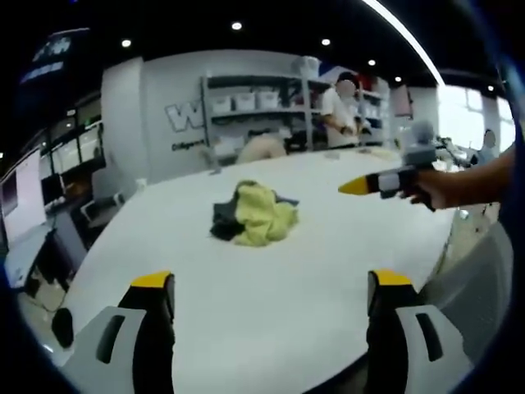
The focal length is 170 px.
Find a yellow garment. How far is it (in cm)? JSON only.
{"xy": [267, 219], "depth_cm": 38.7}
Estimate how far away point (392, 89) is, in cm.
356.0
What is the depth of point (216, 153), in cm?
211.3
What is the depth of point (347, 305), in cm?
19.3
